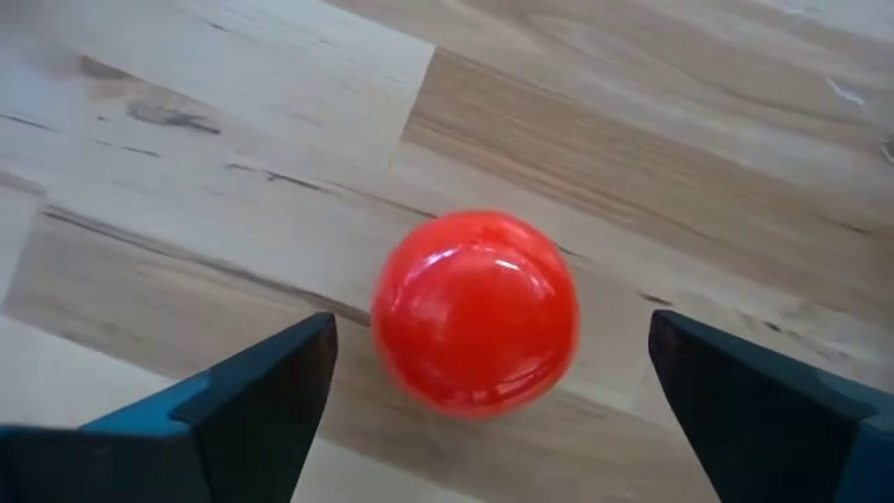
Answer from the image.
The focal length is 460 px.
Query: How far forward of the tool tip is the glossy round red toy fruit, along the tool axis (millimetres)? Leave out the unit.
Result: 5
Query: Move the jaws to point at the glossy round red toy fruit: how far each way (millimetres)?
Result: left by 5, up by 3
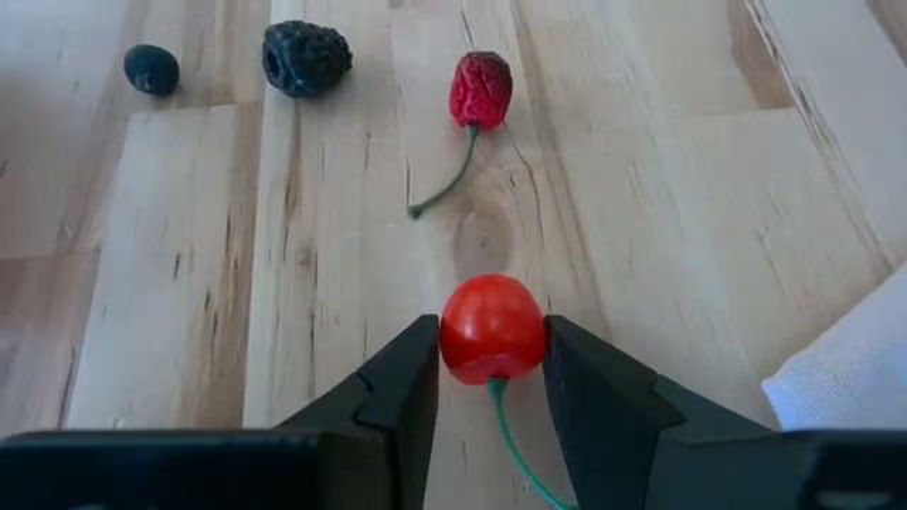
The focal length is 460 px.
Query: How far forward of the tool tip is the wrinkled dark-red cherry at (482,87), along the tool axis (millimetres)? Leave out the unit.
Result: 45
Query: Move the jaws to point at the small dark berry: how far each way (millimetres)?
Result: left by 108, up by 63
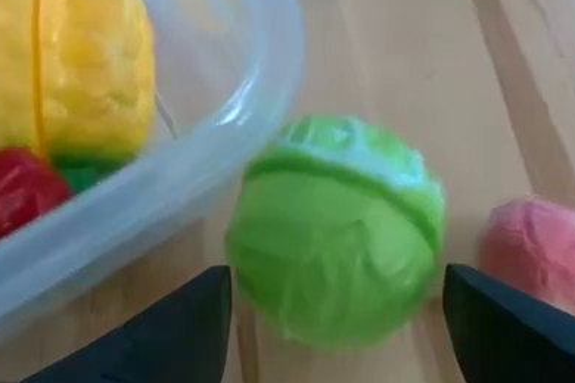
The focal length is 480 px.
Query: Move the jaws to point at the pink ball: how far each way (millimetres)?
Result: right by 46, up by 6
